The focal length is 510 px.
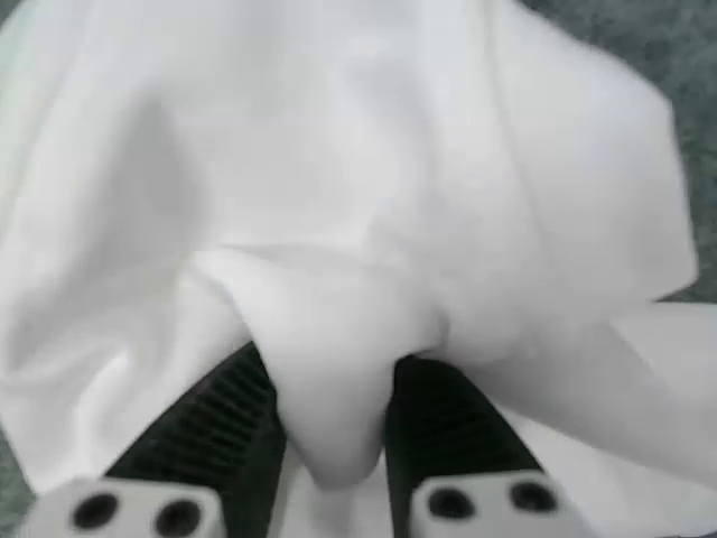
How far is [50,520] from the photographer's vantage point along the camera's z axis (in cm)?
6.9

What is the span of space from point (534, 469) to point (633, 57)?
3.21 inches

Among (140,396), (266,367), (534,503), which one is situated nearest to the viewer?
(534,503)

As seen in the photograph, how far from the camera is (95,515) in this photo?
7.3cm

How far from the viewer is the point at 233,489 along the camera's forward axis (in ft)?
0.26

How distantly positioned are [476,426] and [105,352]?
0.10 meters

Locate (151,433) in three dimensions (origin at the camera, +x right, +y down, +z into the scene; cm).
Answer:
(-3.5, 3.0, 9.0)

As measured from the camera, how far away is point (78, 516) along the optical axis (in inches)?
2.81

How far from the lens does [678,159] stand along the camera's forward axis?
11.0 centimetres

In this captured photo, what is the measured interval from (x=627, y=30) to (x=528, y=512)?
0.296 ft

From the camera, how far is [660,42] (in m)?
0.10

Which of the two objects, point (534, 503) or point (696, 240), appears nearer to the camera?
point (534, 503)

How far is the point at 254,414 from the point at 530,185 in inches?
3.02

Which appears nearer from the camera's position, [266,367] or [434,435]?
[434,435]

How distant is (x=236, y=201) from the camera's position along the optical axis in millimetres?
130

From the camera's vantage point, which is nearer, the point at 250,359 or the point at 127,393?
the point at 250,359

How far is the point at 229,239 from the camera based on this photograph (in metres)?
0.13

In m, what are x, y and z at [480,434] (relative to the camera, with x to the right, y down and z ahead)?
(0.023, 0.030, 0.091)

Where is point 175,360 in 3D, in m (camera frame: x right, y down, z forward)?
(-0.046, 0.026, 0.134)

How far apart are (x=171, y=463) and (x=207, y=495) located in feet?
0.04

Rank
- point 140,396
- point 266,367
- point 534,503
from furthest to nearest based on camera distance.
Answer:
point 140,396
point 266,367
point 534,503

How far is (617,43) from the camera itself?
0.332 ft
